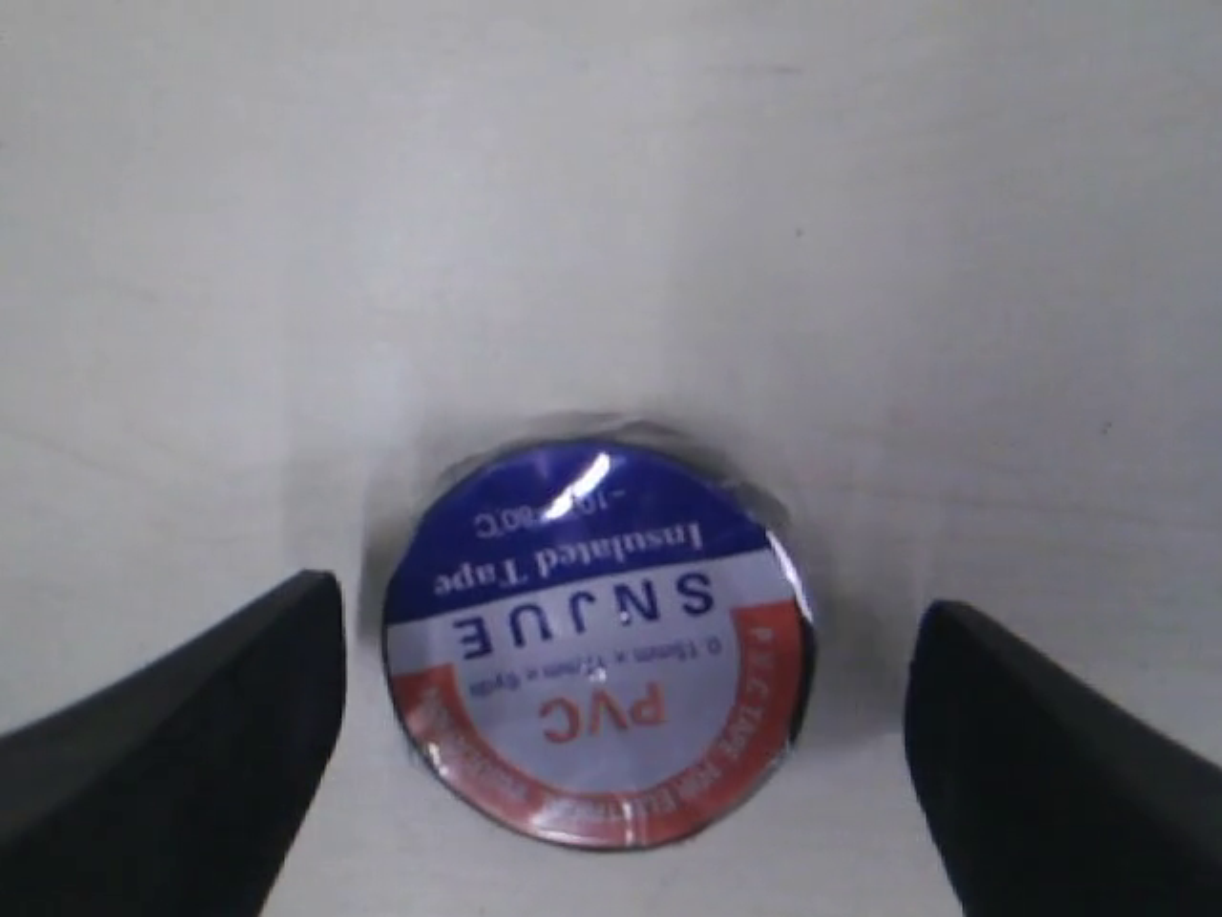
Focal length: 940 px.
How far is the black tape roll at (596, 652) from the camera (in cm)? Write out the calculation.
Physical size ≈ 5.0 cm
Edges: (411, 539), (783, 752)
Apparent size = √((783 − 411)² + (752 − 539)²) = 429 px
Distance from the camera = focal length × physical size ÷ apparent size = 940 × 5.0 ÷ 429 = 11.0 cm
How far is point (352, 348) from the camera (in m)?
0.13
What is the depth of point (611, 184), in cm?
12.0
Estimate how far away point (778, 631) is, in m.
0.11
